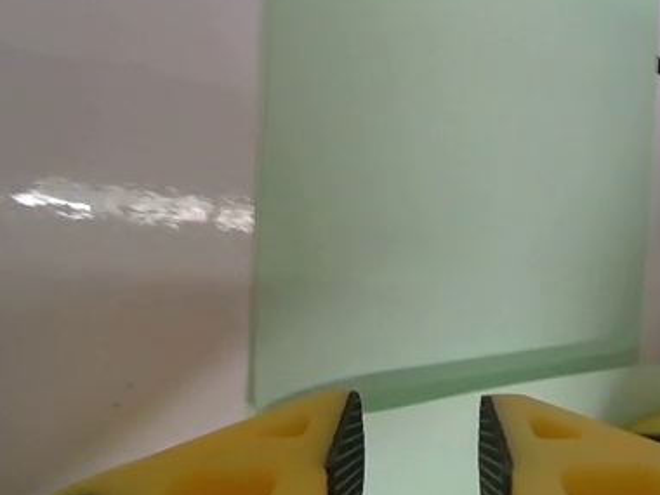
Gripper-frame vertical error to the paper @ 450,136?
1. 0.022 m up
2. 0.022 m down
1
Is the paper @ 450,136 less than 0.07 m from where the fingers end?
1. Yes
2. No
1
